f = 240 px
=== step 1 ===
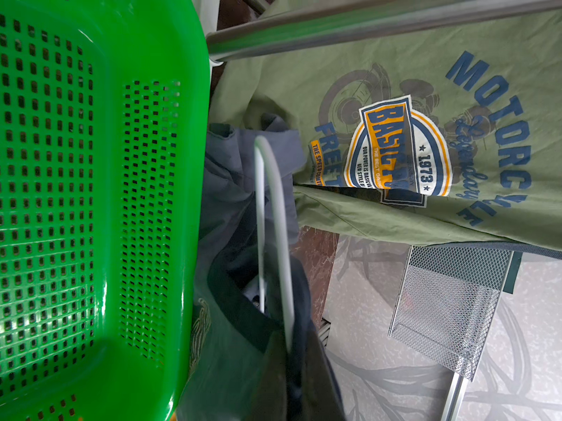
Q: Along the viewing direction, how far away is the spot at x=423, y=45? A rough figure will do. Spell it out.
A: two hundred thirty-nine millimetres
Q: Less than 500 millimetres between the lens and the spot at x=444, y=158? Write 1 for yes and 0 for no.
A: 1
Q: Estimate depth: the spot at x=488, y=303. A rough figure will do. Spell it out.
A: five hundred five millimetres
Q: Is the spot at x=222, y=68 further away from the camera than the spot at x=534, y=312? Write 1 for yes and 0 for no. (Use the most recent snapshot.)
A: 0
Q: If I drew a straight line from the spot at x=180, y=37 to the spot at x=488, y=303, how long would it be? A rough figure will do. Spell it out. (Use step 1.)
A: seven hundred nine millimetres
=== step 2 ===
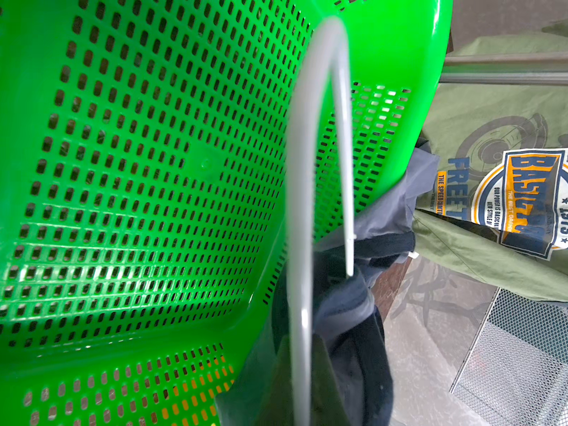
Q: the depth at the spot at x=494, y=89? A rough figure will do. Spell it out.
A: two hundred seventy-seven millimetres
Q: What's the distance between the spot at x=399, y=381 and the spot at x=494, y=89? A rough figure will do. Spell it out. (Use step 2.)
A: seven hundred forty-nine millimetres
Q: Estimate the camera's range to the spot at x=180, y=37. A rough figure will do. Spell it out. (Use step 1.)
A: one hundred seventy-one millimetres
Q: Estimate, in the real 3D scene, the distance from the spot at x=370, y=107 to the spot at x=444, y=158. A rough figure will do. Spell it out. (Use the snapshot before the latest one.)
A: one hundred eight millimetres
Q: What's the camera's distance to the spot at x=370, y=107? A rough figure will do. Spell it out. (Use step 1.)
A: two hundred ninety-five millimetres
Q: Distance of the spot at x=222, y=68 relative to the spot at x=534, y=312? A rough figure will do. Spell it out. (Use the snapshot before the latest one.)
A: seven hundred fifty-five millimetres
